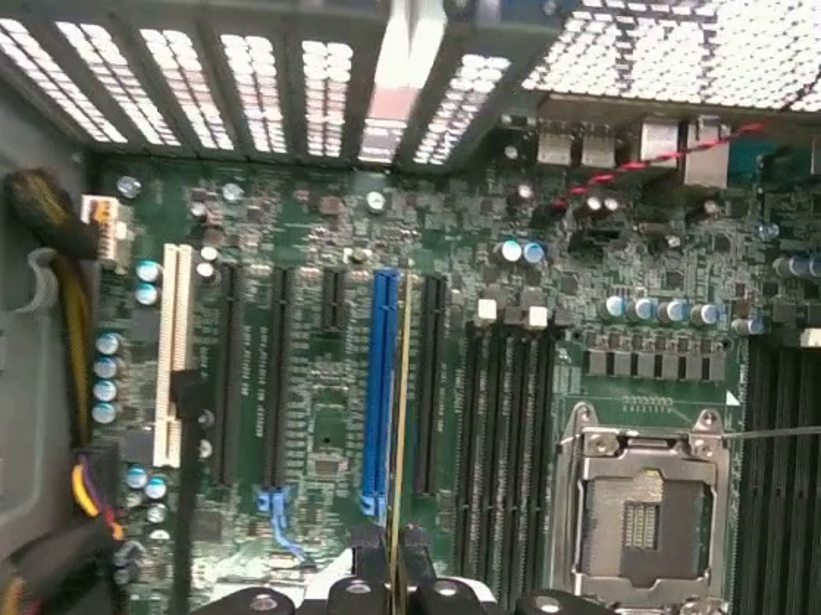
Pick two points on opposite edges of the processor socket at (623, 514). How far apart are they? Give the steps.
Real size ≈ 7.7 cm
Endpoints: (554, 511), (727, 519)
Size in the image = √((727 − 554)² + (519 − 511)²) = 173 px
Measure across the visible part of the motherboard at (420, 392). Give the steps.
Real size ≈ 27.3 cm
Endpoints: (97, 381), (747, 404)
Size in the image = √((747 − 97)² + (404 − 381)²) = 650 px
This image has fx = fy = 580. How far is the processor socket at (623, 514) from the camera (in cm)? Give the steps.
Distance = focal length × real size ÷ size in the image = 580 × 7.7 ÷ 173 = 25.8 cm
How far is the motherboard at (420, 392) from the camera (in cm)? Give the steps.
Distance = focal length × real size ÷ size in the image = 580 × 27.3 ÷ 650 = 24.4 cm
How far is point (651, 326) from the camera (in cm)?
24.6
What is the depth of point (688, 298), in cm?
24.7
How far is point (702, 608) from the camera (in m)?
0.24
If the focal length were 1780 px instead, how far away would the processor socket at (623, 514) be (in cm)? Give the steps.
Distance = focal length × real size ÷ size in the image = 1780 × 7.7 ÷ 173 = 79.2 cm
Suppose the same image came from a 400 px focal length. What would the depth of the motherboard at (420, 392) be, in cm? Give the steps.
Distance = focal length × real size ÷ size in the image = 400 × 27.3 ÷ 650 = 16.8 cm
